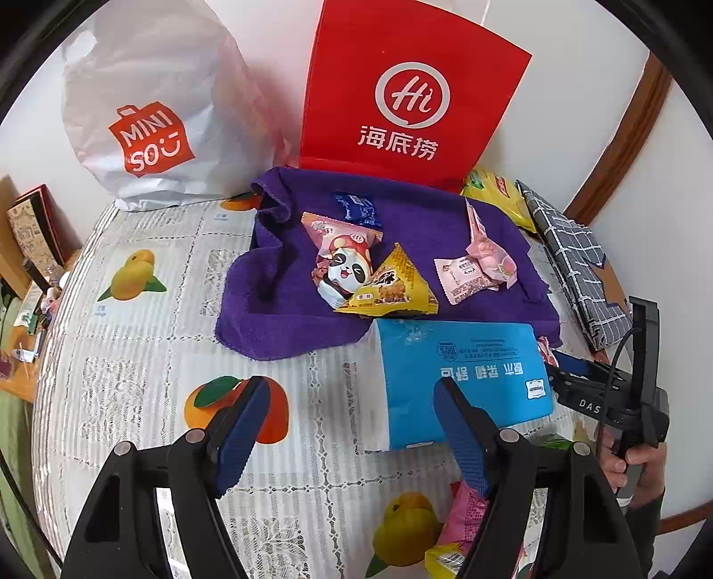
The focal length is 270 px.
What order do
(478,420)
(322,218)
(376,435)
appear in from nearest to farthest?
(478,420) < (376,435) < (322,218)

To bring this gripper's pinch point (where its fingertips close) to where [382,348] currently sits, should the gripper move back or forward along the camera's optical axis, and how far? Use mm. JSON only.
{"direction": "forward", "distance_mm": 41}

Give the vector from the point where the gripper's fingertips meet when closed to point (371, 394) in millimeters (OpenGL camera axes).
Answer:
(14, -23, -51)

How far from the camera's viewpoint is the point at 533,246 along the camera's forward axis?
390 millimetres

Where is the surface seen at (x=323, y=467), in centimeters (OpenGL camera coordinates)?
(-2.1, -11.5, -17.5)

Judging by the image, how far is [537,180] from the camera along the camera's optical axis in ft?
1.514

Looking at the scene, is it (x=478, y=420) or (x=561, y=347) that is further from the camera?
(x=561, y=347)

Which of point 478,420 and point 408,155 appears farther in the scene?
point 408,155

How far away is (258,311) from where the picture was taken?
0.197 meters

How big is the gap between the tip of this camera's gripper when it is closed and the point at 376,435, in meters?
0.061

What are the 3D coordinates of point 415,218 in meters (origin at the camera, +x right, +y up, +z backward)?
(0.084, 0.119, -0.339)

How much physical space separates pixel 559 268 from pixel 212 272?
50.7cm

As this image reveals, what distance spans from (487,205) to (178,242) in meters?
0.413

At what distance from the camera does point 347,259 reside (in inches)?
8.51

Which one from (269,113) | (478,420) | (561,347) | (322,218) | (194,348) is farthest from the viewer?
(561,347)

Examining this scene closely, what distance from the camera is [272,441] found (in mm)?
178

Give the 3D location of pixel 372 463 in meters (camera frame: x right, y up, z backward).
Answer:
(0.016, -0.116, -0.183)

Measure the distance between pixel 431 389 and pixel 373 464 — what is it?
78 mm

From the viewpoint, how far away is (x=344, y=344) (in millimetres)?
226

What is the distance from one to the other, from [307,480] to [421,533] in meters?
0.101

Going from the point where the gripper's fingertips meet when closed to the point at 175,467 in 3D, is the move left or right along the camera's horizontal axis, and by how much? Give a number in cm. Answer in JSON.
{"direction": "left", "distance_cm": 4.9}

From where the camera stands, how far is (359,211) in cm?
29.5

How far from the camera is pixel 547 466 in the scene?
5.7cm

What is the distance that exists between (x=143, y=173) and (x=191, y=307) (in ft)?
0.575

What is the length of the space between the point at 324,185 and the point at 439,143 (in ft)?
0.500

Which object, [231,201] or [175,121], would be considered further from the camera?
[231,201]

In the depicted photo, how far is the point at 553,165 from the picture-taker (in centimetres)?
42.2
